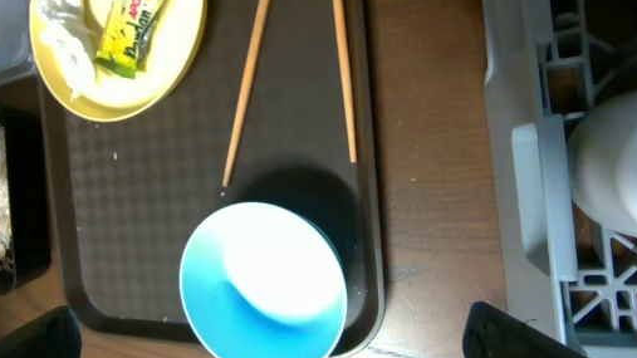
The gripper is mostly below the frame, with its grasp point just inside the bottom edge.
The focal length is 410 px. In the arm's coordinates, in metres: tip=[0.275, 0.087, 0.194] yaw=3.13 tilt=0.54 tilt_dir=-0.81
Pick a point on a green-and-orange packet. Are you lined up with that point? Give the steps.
Green-and-orange packet: pixel (123, 43)
Going straight down, the gripper lands at: (377, 231)
Gap right in the image ≈ -0.208 m
Gap up in the image ≈ 0.147 m
Image right, in the arm's axes = (cos(yaw), sin(yaw)) = (cos(3.13), sin(3.13)) = (-1.000, 0.012)
Image up, in the arm's axes = (-sin(yaw), cos(yaw)) = (-0.012, -1.000)
Move = gap right × image right + gap up × image up = -0.208 × (-1.000, 0.012) + 0.147 × (-0.012, -1.000) = (0.206, -0.149) m
Target = tip + move = (0.275, 0.087) + (0.206, -0.149) = (0.481, -0.062) m
Distance to move = √(0.206² + (-0.149)²) = 0.254 m
Lined up (within 0.02 m)? 0.254 ≥ 0.02, so no
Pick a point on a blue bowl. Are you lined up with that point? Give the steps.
Blue bowl: pixel (263, 285)
Going straight down, the gripper lands at: (377, 231)
Gap right in the image ≈ -0.085 m
Gap up in the image ≈ -0.048 m
Image right, in the arm's axes = (cos(yaw), sin(yaw)) = (cos(3.13), sin(3.13)) = (-1.000, 0.012)
Image up, in the arm's axes = (-sin(yaw), cos(yaw)) = (-0.012, -1.000)
Move = gap right × image right + gap up × image up = -0.085 × (-1.000, 0.012) + (-0.048) × (-0.012, -1.000) = (0.086, 0.047) m
Target = tip + move = (0.275, 0.087) + (0.086, 0.047) = (0.361, 0.134) m
Distance to move = √(0.086² + 0.047²) = 0.098 m
Lined up (within 0.02 m)? 0.098 ≥ 0.02, so no
